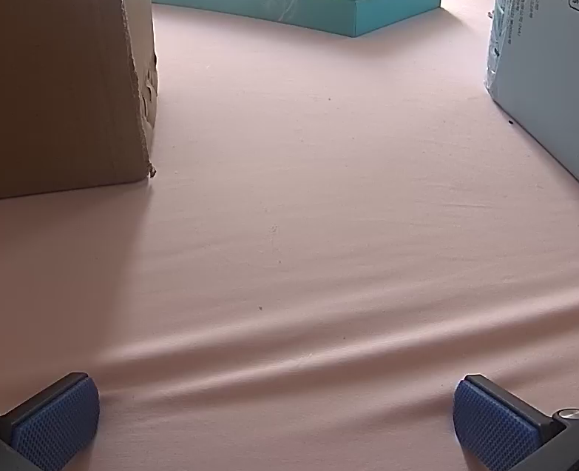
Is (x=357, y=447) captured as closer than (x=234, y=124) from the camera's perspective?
Yes

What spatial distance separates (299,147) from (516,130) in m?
0.141

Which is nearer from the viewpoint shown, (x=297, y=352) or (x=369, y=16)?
(x=297, y=352)

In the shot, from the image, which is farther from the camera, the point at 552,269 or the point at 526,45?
the point at 526,45

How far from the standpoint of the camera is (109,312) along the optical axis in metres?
0.184

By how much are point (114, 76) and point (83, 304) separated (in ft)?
0.313

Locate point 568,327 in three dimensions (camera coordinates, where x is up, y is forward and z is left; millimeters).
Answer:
(-33, 181, -102)

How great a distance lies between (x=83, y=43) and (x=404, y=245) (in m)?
0.153

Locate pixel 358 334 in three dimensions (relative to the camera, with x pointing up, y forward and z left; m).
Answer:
(-0.032, 0.179, -0.023)

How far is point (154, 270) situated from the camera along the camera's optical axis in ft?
0.668

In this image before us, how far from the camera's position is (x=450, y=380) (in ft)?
0.534

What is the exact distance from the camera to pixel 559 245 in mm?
223

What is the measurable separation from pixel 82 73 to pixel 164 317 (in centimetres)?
10.8

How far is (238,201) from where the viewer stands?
0.243 m

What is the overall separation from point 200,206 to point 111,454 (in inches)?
4.92

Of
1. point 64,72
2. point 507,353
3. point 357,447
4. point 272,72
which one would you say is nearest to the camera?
point 357,447

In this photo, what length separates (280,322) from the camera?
183 millimetres

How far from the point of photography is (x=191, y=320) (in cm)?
18.3

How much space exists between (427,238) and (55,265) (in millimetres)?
150

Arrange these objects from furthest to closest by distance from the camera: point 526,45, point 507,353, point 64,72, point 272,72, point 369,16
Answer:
point 369,16 → point 272,72 → point 526,45 → point 64,72 → point 507,353

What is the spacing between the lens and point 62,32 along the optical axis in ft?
0.647

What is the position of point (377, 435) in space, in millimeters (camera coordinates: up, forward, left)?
(-56, 147, -25)

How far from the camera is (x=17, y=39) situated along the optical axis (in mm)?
193
